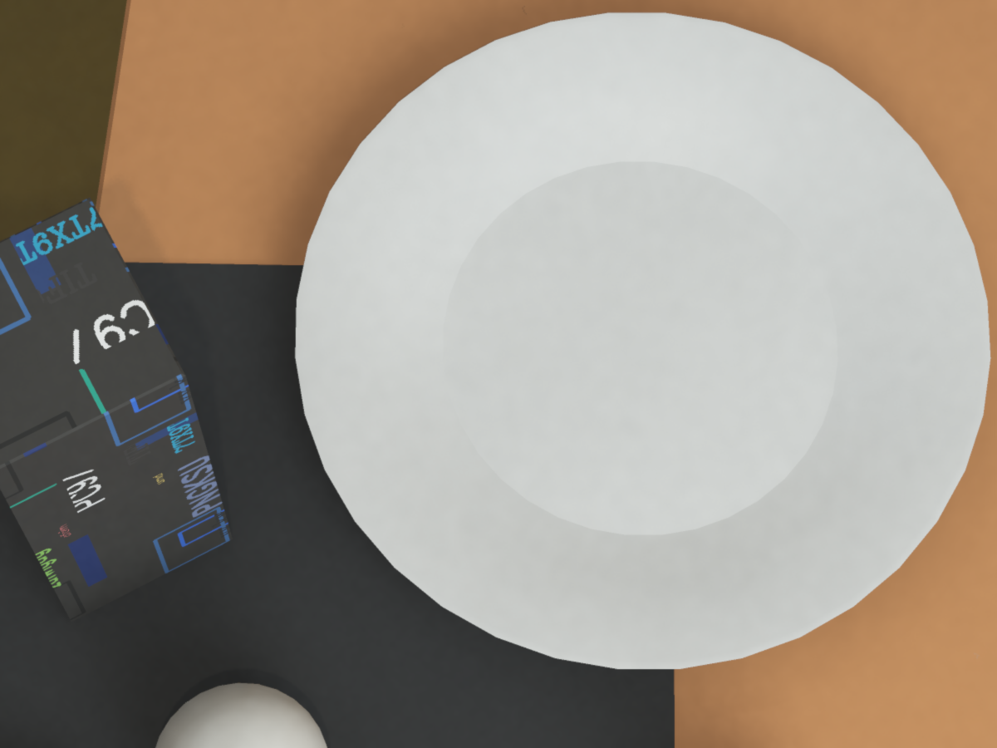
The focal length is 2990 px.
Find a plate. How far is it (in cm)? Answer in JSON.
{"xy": [642, 341], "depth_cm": 115.7}
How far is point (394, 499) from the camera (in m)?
1.123
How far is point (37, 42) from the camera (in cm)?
202.8
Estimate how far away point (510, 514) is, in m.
1.132
